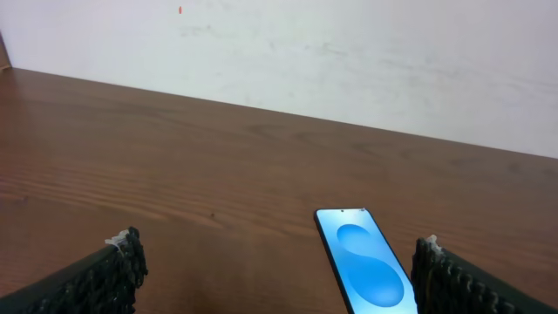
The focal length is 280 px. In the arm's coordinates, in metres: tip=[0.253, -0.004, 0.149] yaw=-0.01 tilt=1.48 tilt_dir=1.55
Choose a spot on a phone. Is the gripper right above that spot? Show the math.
Phone: pixel (372, 279)
Going straight down, the gripper lands: below the picture
Error right in the picture ≈ 0.116 m
Error up in the picture ≈ 0.112 m
Picture right, in the arm's axes = (cos(yaw), sin(yaw)) = (cos(-0.01), sin(-0.01)) = (1.000, -0.010)
Picture up, in the arm's axes = (-sin(yaw), cos(yaw)) = (0.010, 1.000)
Move = error right × picture right + error up × picture up = 0.116 × (1.000, -0.010) + 0.112 × (0.010, 1.000) = (0.117, 0.111) m
Goal = tip + move = (0.253, -0.004) + (0.117, 0.111) = (0.370, 0.107) m
Length of the move = √(0.117² + 0.111²) = 0.161 m
Lined up (within 0.02 m)? 0.161 ≥ 0.02, so no
